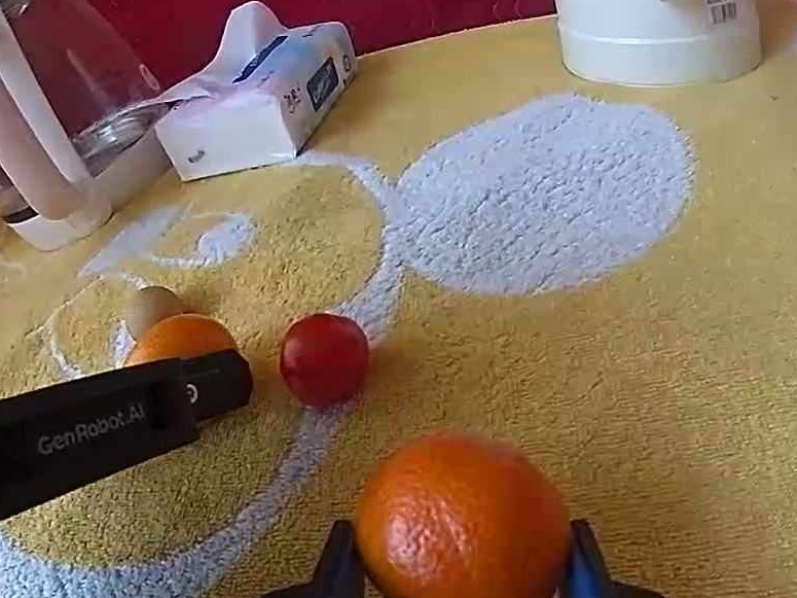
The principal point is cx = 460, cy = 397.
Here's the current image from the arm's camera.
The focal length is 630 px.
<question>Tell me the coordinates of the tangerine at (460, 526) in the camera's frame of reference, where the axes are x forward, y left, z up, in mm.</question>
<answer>(100, -1, -23)</answer>
